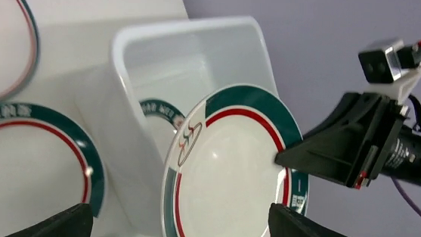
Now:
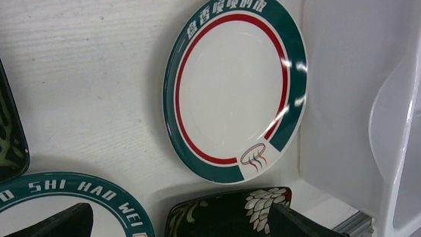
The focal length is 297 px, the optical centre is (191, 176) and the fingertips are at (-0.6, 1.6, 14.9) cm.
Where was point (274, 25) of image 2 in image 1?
[50, 121]
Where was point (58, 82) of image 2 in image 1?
out of view
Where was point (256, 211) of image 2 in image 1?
out of view
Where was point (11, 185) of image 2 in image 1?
out of view
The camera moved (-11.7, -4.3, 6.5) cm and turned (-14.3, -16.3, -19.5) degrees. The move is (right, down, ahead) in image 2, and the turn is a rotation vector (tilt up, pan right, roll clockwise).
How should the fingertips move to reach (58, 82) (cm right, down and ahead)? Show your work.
Match in image 1: out of view, so can't triangulate
Depth by eye ≈ 23.5 cm
Right of the camera = (x - centre x) * depth / focal length = (58 - 191) * 23.5 / 297 = -10.5 cm
Down from the camera = (y - centre y) * depth / focal length = (82 - 176) * 23.5 / 297 = -7.4 cm
From the fingertips = (right, down, depth) - fingertips = (-10.5, -7.4, 23.5) - (-0.6, 1.6, 14.9) = (-9.9, -9.0, 8.6) cm
Between the fingers? no
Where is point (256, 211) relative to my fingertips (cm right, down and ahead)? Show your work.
Match in image 1: out of view, so can't triangulate
Depth by eye ≈ 39.9 cm
Right of the camera = (x - centre x) * depth / focal length = (256 - 191) * 39.9 / 297 = 8.7 cm
Down from the camera = (y - centre y) * depth / focal length = (211 - 176) * 39.9 / 297 = 4.7 cm
From the fingertips = (right, down, depth) - fingertips = (8.7, 4.7, 39.9) - (-0.6, 1.6, 14.9) = (9.3, 3.1, 25.0) cm
Between the fingers? no
